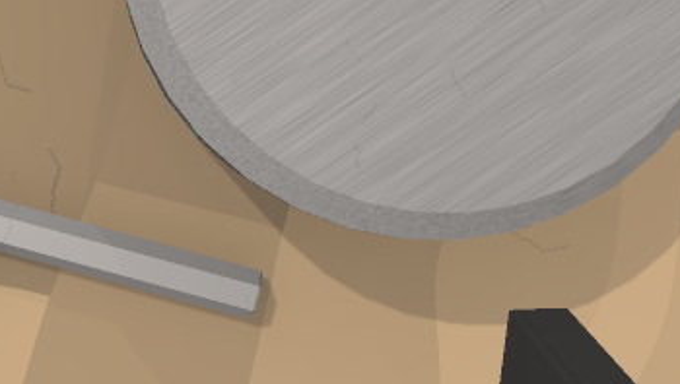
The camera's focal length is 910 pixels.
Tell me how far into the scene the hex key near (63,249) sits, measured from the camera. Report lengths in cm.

Approximately 14.1 cm

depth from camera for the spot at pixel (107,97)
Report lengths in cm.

Approximately 14.7 cm

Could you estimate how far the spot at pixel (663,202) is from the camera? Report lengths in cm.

Approximately 16.7 cm

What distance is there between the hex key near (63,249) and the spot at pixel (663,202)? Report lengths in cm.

Approximately 10.0 cm

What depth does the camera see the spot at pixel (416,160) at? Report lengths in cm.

Approximately 12.2 cm

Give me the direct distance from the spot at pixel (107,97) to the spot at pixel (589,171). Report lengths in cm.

Approximately 7.3 cm

